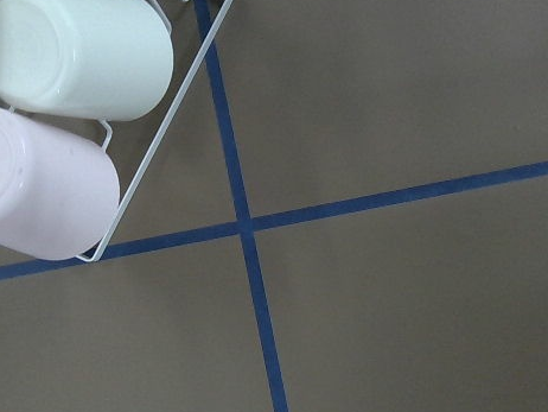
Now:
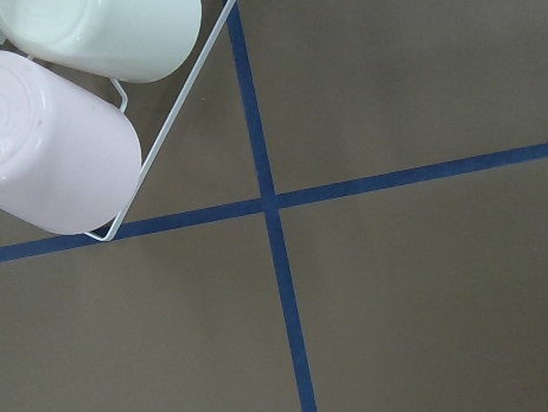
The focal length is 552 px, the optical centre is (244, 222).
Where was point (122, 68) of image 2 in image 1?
[101, 113]
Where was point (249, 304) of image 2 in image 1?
[226, 321]
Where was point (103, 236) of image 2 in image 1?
[90, 257]
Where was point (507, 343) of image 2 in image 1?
[466, 358]
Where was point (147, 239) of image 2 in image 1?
[131, 260]
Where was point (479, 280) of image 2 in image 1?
[440, 298]
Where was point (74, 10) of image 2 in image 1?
[51, 69]
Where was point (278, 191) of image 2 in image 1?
[252, 215]
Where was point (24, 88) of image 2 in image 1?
[7, 140]
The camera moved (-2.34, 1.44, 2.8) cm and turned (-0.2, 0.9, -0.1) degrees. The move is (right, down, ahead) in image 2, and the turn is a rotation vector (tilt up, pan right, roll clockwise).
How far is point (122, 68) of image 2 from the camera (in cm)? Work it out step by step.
Match in image 1: (101, 113)
Lens distortion: small
Without the rotation = (101, 113) rotated by (0.2, -0.9, 0.1) degrees = (92, 110)
Parallax in y = 110 - 68 = 42 px
Pixels from centre = 110 - 222 = -112 px
Depth = (focal length * move down - pixels from centre * move ahead) / parallax = (552 * 1.44 - (-112) * 2.8) / 42 = (794.88 - (-313.6)) / 42 = 1108.48 / 42 = 26.4 cm
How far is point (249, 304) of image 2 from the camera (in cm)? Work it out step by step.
Match in image 1: (226, 321)
Lens distortion: small
Without the rotation = (226, 321) rotated by (0.2, -0.9, 0.1) degrees = (217, 319)
Parallax in x = 217 - 249 = -32 px
Pixels from centre = 217 - 244 = -27 px
Depth = (focal length * move right - pixels from centre * move ahead) / parallax = (552 * (-2.34) - (-27) * 2.8) / (-32) = (-1291.68 - (-75.6)) / (-32) = -1216.08 / (-32) = 38.0 cm
